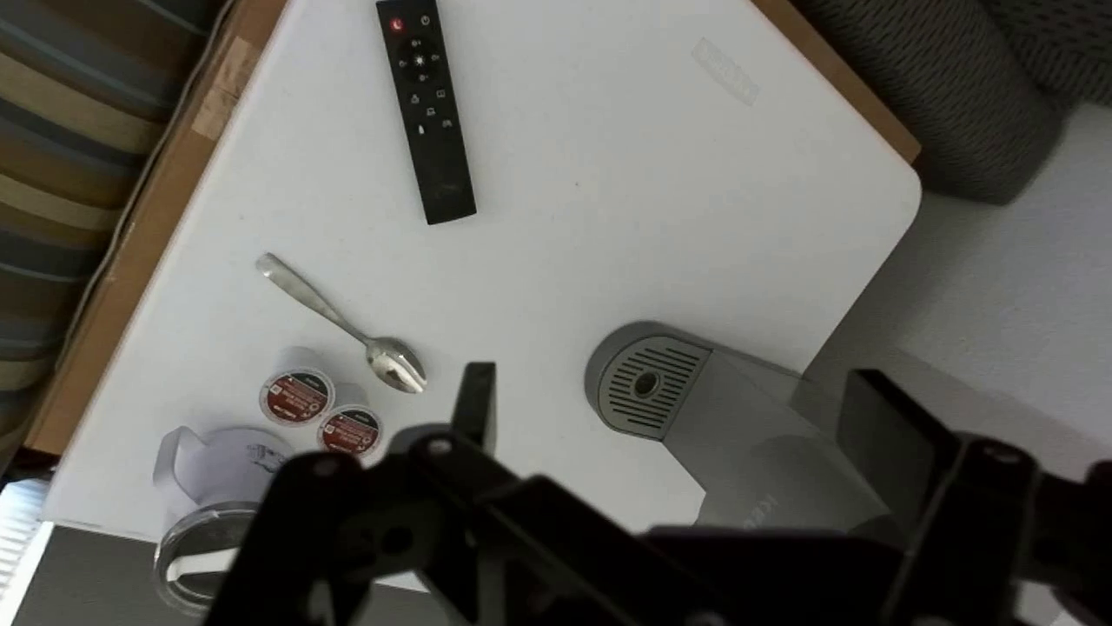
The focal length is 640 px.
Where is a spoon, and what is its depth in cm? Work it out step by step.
Location: (391, 358)
Endpoints: (267, 254), (424, 388)
Size in pixels = √((424 − 267)² + (388 − 254)²) = 206 px
Actual size ≈ 15.1 cm
Distance = focal length × actual size ÷ size in pixels = 640 × 15.1 ÷ 206 = 46.9 cm
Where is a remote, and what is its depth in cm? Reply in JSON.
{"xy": [433, 157], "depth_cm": 44.7}
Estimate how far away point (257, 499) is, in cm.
41.7
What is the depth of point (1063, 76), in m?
0.741
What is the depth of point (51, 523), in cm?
46.3
